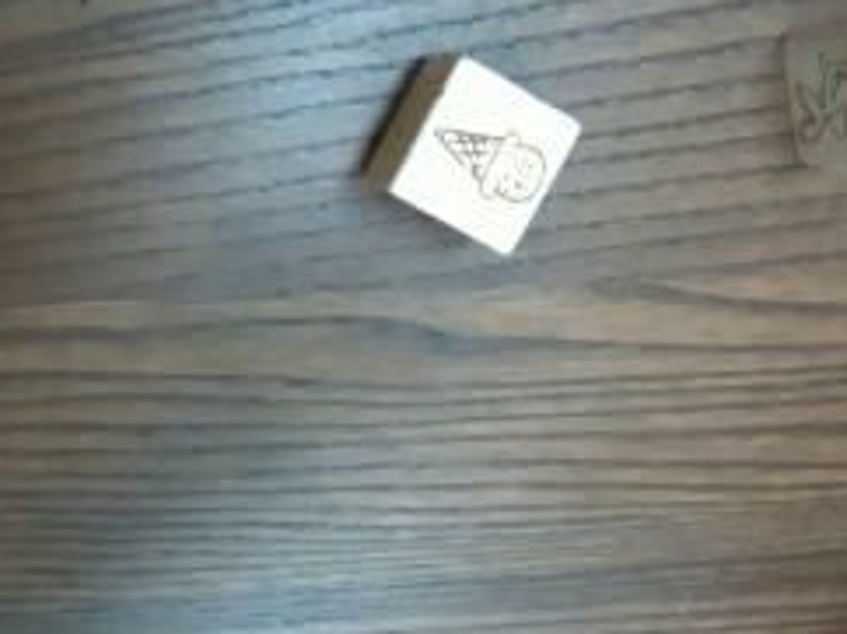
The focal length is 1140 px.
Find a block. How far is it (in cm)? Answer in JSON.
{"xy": [481, 141], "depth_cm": 22.6}
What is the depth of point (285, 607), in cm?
27.9
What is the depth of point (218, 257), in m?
0.256
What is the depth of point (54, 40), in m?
0.240
